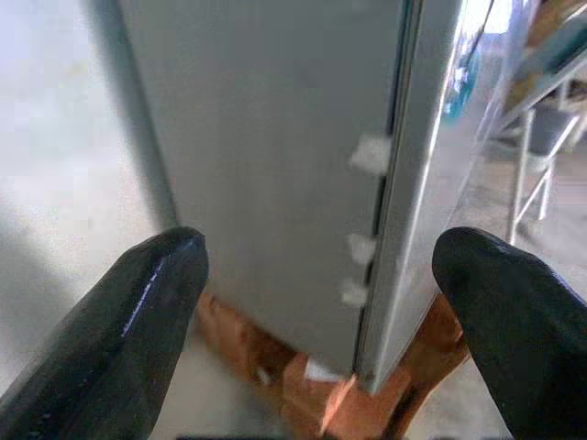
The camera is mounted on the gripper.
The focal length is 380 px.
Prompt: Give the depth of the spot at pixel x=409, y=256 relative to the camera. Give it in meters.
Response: Roughly 0.423 m from the viewpoint.

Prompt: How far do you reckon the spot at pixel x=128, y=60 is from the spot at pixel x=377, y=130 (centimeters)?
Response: About 42.2 cm.

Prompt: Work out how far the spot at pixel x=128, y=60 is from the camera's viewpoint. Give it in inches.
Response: Depth: 21.9 in.

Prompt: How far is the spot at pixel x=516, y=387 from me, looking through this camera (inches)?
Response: About 2.8 in.

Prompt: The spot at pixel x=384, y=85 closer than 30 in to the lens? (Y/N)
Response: Y

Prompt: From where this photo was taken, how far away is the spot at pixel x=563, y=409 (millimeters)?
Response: 61 mm.

